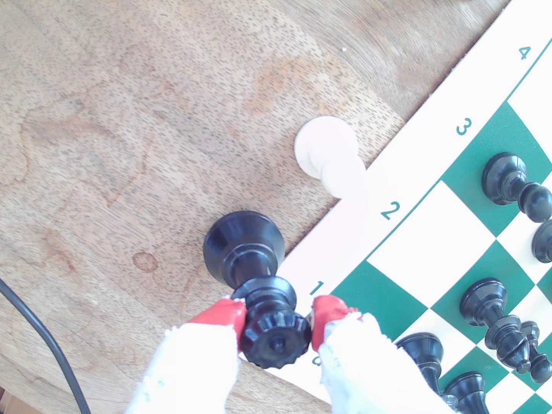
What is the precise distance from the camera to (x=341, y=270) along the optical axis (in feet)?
0.515

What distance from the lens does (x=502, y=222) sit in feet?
0.506

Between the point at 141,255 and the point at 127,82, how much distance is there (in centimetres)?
5.7

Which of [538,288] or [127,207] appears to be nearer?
[127,207]

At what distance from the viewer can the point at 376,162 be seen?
0.466 ft

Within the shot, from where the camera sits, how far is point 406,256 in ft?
0.514

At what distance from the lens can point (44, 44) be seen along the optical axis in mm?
121

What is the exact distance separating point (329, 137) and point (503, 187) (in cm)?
6.1

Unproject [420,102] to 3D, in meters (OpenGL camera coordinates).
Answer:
(0.044, 0.032, -0.137)

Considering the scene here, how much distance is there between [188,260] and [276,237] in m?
0.032

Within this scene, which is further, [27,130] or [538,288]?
[538,288]

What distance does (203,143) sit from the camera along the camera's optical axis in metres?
0.137

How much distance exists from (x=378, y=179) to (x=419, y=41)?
0.046m

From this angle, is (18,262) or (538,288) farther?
(538,288)

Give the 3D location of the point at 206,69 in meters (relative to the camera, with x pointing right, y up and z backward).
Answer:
(-0.020, 0.039, -0.129)

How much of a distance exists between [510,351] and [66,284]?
0.518ft

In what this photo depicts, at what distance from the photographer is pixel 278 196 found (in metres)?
0.146

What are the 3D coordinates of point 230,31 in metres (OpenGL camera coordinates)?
(-0.013, 0.050, -0.125)

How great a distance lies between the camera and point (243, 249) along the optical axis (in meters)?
0.136

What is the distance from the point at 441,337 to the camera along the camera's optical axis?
17.4 centimetres

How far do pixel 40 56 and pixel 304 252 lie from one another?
107 mm
